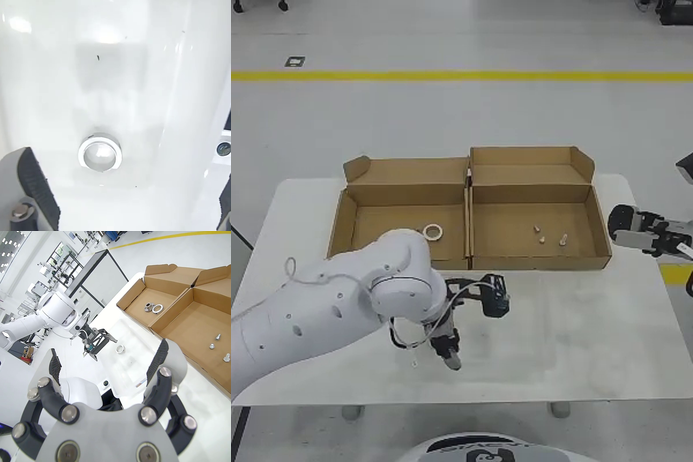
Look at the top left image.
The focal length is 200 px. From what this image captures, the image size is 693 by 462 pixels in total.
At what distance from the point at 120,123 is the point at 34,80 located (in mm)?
96

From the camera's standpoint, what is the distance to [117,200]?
0.25 meters

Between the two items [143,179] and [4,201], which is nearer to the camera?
[4,201]

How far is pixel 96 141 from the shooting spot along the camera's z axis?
0.696 feet

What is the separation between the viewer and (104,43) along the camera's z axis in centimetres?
19.8

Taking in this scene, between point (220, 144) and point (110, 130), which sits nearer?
point (110, 130)

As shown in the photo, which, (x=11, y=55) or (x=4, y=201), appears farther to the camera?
(x=11, y=55)

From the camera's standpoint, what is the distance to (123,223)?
26.2 centimetres

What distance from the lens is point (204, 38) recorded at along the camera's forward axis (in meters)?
0.19

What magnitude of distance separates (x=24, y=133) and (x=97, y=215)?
144 millimetres

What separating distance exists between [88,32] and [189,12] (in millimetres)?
93

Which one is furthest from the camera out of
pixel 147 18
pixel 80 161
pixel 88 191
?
pixel 88 191

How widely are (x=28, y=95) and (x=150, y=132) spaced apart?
134 millimetres

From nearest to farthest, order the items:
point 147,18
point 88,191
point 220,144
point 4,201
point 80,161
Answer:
point 4,201, point 147,18, point 80,161, point 88,191, point 220,144

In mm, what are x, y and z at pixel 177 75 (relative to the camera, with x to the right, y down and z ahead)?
(63, -40, 205)

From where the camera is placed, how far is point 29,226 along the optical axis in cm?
6.8

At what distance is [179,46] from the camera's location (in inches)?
7.78

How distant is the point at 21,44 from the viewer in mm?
200

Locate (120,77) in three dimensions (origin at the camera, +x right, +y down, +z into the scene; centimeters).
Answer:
(0.6, -3.7, 20.6)

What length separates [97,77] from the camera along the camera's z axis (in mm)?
207

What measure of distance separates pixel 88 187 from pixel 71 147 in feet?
0.20

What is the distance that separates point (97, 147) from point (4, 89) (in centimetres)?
11.0

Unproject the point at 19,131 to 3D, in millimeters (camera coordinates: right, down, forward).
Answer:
(-106, 18, 223)
